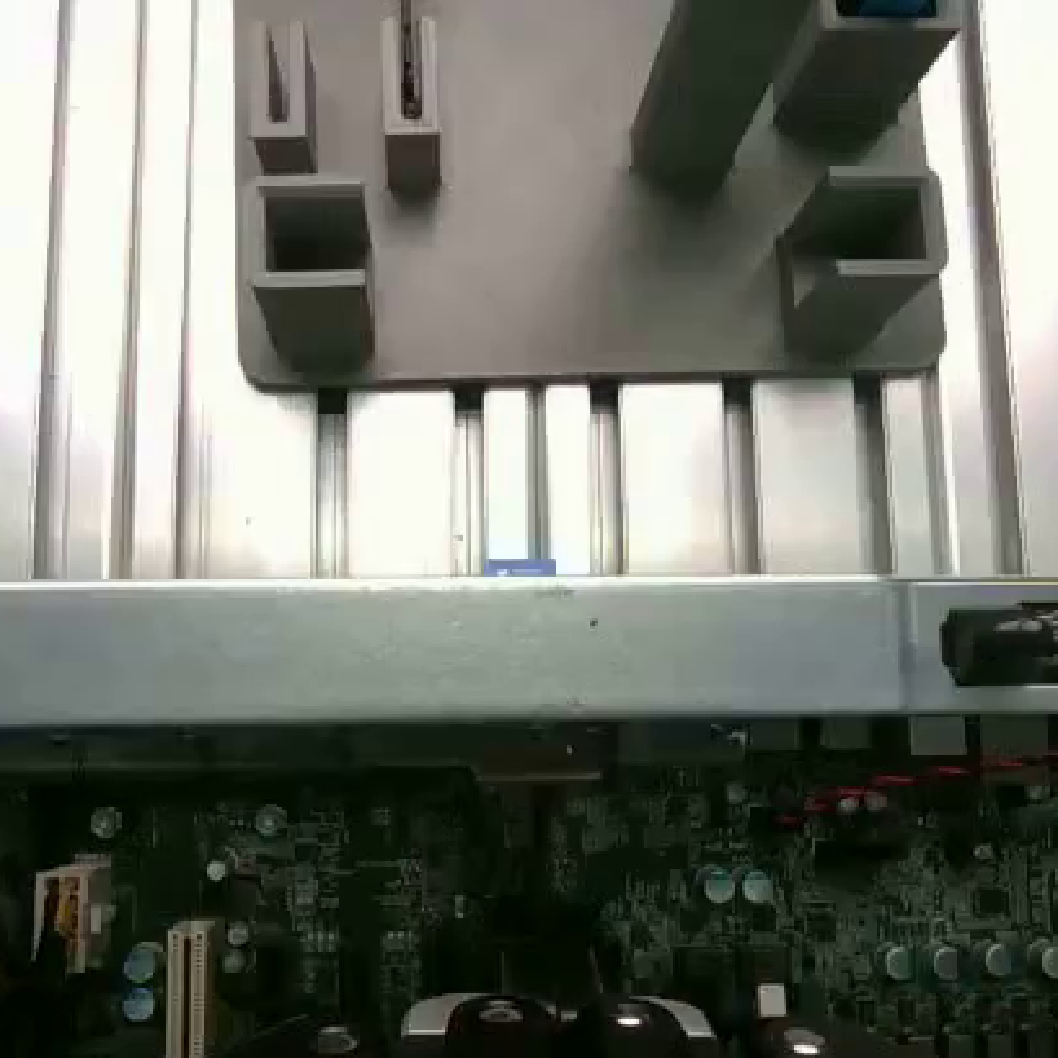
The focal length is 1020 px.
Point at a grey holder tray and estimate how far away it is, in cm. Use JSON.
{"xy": [583, 226], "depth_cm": 29.8}
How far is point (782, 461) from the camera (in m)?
0.296
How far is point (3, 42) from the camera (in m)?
0.304
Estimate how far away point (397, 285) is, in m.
0.294
